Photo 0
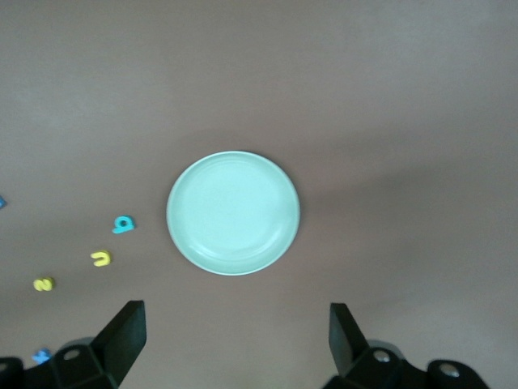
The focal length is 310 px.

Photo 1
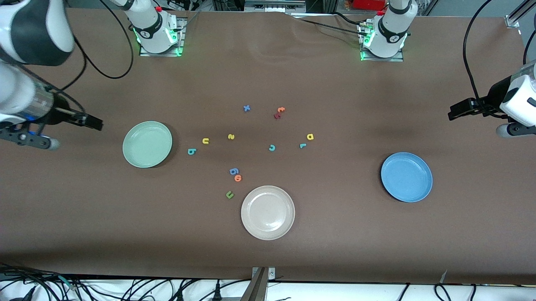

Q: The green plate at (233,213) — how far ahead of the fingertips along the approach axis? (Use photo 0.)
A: 0.336 metres
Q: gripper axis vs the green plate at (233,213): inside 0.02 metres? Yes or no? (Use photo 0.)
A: no
